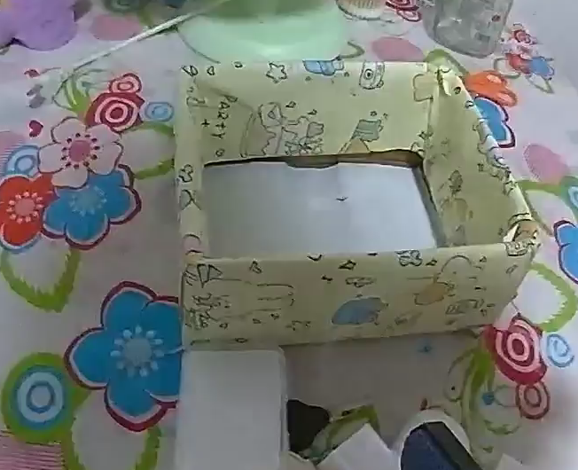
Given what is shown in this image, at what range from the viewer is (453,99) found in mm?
363

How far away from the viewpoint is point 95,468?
273 mm

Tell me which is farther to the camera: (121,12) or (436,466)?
(121,12)

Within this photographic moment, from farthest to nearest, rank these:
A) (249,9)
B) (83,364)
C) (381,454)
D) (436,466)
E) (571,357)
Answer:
(249,9), (571,357), (83,364), (381,454), (436,466)

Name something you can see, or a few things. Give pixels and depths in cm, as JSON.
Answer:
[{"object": "pale green patterned box", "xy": [355, 285], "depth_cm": 27.4}, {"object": "white translucent case", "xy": [227, 424], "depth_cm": 26.7}]

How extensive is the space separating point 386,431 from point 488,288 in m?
0.104

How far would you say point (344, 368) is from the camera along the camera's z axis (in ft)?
1.093

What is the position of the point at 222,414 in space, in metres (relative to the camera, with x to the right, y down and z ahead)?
(-0.033, 0.093, 0.271)

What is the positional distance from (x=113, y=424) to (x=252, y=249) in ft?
0.479

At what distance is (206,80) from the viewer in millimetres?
337

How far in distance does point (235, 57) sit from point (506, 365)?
1.152ft

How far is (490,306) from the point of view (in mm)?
325

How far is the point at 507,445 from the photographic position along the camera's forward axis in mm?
317

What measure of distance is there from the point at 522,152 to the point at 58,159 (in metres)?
0.414

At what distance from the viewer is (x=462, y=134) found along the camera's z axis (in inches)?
13.99

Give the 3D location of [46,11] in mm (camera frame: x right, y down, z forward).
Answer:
(-220, -218, 450)

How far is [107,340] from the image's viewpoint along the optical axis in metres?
0.320

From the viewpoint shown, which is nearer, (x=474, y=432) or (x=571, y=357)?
(x=474, y=432)
